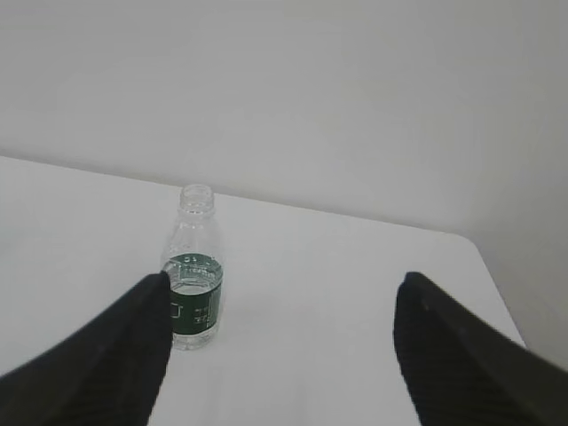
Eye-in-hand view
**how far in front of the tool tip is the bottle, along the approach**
23.7 cm

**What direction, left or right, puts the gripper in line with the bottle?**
left

